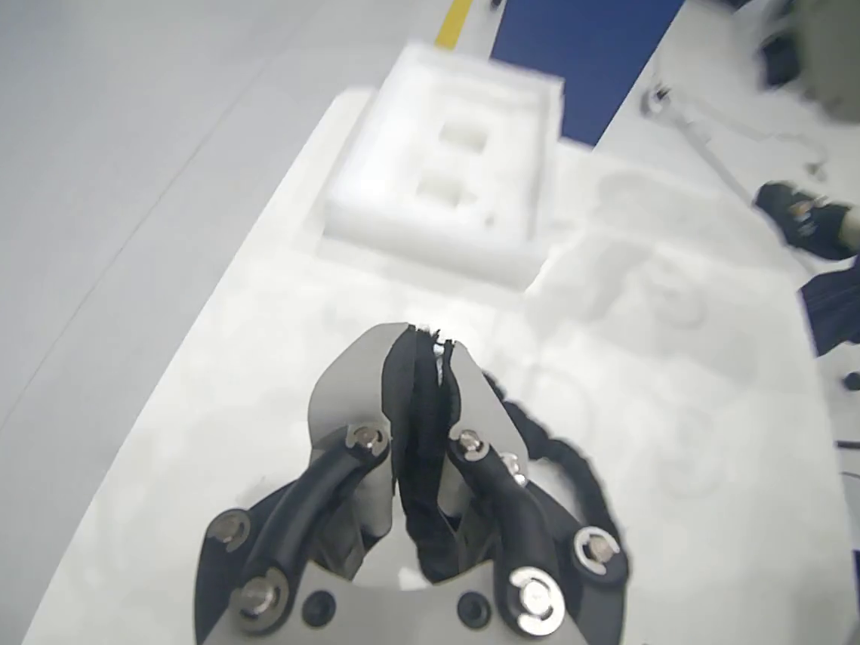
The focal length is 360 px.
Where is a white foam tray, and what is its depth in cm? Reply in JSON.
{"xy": [430, 248], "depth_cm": 32.7}
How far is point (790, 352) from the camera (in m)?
0.348
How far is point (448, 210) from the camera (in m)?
0.328
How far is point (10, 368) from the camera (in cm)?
92.0
